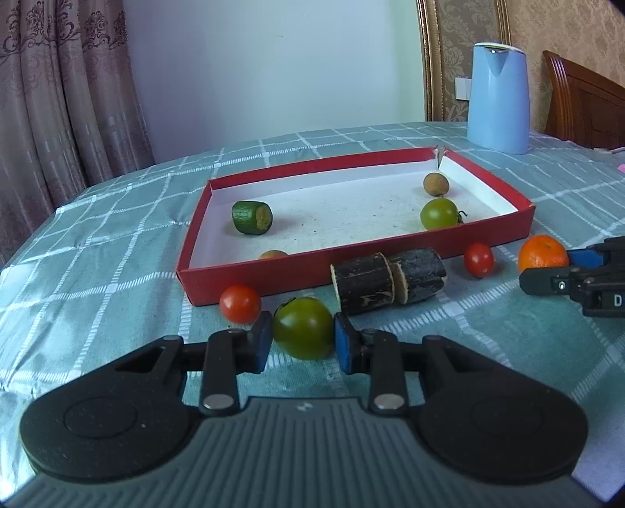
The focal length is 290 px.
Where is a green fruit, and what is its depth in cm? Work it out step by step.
Pixel: (302, 323)
Opposite edges: (302, 297), (302, 359)
Size in pixels = 359 - 297 = 62 px
Physical size ≈ 3.3 cm
Depth = focal length * physical size / size in pixels = 290 * 3.3 / 62 = 15.4 cm
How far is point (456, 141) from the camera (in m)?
0.532
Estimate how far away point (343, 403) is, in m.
0.062
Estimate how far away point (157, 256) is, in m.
0.268
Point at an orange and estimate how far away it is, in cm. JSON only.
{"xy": [541, 251], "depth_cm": 16.0}
